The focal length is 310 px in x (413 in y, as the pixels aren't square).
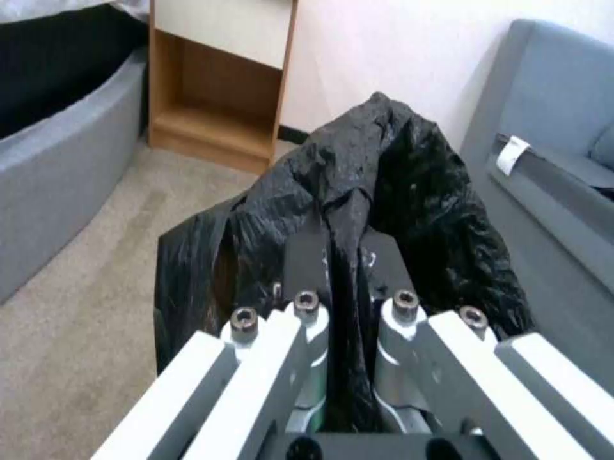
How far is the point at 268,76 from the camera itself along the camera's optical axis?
1226 mm

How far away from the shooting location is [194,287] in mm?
146

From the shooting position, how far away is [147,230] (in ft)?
2.389

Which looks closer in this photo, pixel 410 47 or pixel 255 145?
pixel 255 145

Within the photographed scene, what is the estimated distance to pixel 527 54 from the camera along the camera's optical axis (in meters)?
1.122

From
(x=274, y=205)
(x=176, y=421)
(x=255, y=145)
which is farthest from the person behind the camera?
(x=255, y=145)

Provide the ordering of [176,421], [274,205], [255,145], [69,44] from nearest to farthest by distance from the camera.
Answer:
[176,421] → [274,205] → [69,44] → [255,145]

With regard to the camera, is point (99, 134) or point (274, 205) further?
point (99, 134)

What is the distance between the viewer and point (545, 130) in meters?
1.186

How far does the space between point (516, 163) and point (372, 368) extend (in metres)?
1.148

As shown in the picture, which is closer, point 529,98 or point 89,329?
point 89,329

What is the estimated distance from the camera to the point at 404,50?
48.94 inches

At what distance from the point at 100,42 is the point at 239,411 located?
915 millimetres

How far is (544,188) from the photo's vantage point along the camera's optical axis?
0.901 metres

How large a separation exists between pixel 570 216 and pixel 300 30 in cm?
98.3

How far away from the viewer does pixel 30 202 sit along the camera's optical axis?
519mm

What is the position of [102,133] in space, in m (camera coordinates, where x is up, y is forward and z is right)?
(0.157, 0.688, -0.455)

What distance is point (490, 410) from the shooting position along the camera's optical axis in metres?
0.060

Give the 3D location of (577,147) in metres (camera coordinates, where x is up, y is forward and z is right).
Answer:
(0.232, 1.200, 1.048)

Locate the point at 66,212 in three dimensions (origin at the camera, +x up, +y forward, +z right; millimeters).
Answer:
(23, 610, -475)

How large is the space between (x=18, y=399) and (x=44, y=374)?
0.035 meters

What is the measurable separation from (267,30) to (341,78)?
46.3 cm

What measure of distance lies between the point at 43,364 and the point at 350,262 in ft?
1.866
